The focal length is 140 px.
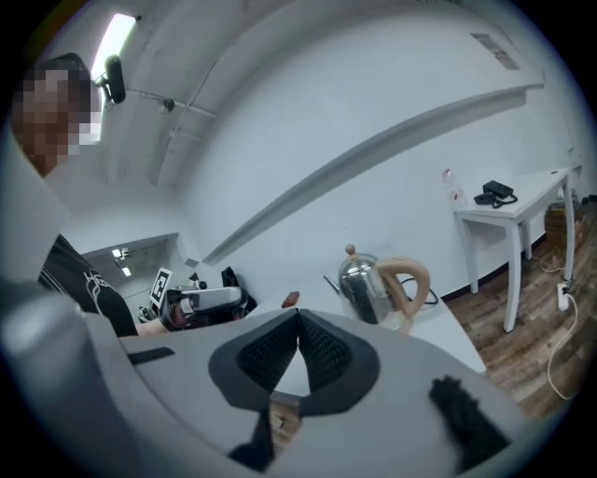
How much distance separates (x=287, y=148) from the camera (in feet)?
3.481

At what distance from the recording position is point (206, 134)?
1.503 meters

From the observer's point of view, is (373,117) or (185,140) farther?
(185,140)

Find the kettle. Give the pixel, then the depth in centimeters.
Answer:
(368, 286), 25.4 centimeters

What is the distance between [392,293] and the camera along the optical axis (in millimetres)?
251

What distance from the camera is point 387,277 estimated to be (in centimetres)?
24.5

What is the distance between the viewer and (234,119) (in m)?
1.245

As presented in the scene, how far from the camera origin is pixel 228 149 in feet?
4.476

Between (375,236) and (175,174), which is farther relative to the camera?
(175,174)

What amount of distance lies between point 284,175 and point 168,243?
3.672 metres

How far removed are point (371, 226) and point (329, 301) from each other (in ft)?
2.390

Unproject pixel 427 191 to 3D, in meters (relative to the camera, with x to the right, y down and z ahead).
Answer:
(0.947, -0.340, 0.803)

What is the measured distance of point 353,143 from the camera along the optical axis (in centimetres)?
84.0

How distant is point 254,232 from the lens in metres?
1.579

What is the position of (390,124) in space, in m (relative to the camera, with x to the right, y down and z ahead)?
(0.611, -0.762, 0.699)

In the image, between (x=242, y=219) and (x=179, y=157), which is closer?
(x=242, y=219)

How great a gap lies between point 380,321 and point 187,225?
2.889 m

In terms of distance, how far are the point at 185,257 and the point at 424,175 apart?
3.200 m
